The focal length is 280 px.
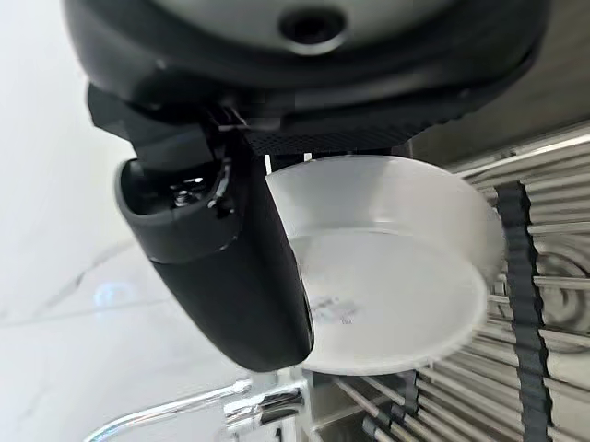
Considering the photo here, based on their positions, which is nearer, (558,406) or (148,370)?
(558,406)

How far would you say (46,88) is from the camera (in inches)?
14.84

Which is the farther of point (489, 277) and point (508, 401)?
point (508, 401)

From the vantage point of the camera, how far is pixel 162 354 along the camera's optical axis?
0.406 metres

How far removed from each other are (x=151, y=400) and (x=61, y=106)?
0.435 m

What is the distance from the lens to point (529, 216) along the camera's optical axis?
0.508ft

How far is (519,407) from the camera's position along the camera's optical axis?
0.165 metres

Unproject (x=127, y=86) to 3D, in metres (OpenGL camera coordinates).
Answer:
(-0.028, 0.024, -0.046)

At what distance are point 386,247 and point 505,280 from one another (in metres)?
0.122

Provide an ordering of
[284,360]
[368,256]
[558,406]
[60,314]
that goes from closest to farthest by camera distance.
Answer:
[284,360], [368,256], [558,406], [60,314]

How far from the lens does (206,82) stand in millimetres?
45

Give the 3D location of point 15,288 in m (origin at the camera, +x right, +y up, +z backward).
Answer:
(-0.367, -0.075, -0.355)

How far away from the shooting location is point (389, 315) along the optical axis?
0.122 metres

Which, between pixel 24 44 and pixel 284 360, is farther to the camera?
pixel 24 44

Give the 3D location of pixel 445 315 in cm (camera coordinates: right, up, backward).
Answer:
(6.3, -3.6, -11.8)

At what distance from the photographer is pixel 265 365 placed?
0.077 meters

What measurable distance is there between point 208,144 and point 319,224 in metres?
0.052

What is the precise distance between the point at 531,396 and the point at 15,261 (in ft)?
1.786

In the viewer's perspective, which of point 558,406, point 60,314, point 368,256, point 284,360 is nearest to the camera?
point 284,360

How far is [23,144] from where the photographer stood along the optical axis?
0.366 m

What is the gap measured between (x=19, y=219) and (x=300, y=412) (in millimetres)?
439

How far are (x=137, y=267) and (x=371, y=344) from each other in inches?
14.83

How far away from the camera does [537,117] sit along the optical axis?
14.3 centimetres
